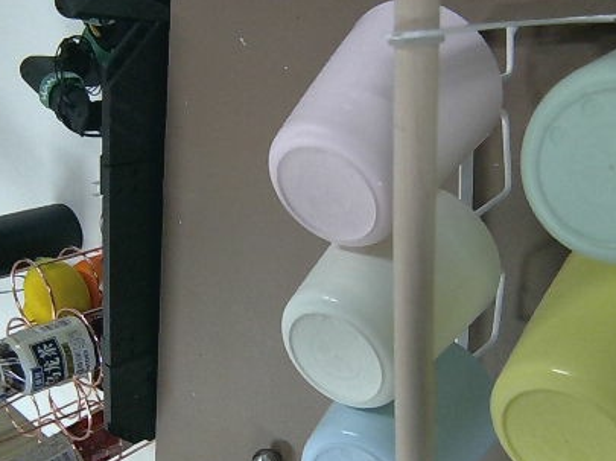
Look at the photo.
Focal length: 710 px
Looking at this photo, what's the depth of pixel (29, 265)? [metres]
Roughly 0.823 metres from the viewpoint.
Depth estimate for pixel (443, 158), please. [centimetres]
Its depth is about 27.4 centimetres.
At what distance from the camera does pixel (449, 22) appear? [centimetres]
That's 28.2 centimetres.
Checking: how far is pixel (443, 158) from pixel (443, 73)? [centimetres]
3.2 centimetres
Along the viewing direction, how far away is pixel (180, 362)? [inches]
Maybe 24.7 inches.
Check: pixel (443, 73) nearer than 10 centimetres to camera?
no
